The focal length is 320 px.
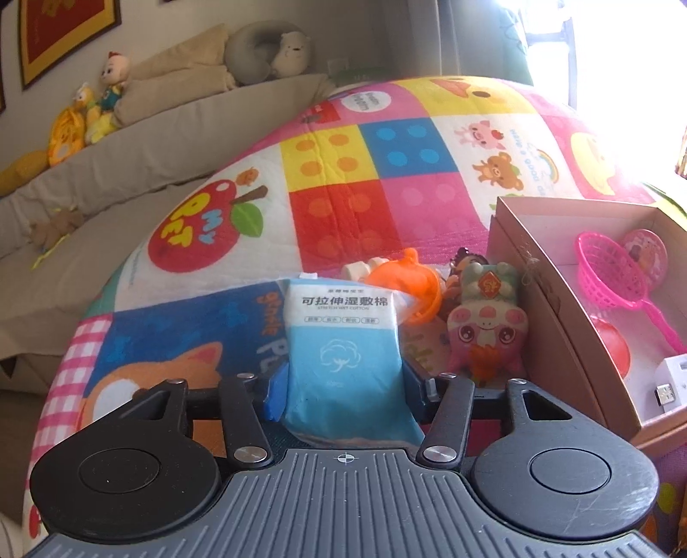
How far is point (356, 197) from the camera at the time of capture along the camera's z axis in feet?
1.062

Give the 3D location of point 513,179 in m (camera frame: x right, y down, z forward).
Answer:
(0.213, -0.130, 0.350)

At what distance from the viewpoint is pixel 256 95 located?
0.886 m

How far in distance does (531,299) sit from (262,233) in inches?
9.44

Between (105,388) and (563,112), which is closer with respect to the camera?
(105,388)

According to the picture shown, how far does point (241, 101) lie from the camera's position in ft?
2.905

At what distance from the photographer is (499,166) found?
0.354m

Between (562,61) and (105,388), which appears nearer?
(105,388)

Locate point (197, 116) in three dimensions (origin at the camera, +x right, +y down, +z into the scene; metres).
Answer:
(-0.490, -0.555, 0.881)

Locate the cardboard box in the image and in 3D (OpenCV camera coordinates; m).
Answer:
(537, 300), at (0.107, 0.010, 0.155)

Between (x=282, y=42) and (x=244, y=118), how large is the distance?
0.334 metres

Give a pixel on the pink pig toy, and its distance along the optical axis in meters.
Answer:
(485, 331), 0.164 meters

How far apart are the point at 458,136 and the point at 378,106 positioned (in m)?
0.116

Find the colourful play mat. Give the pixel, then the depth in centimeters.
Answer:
[335,205], 31.8 centimeters

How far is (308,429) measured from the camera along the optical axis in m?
0.124

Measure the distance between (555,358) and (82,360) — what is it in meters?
0.352

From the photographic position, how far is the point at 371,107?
39.0 cm

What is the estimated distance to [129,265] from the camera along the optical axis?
0.292m

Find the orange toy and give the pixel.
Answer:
[408, 283]

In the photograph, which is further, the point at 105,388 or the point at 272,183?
the point at 272,183

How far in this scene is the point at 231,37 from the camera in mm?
868
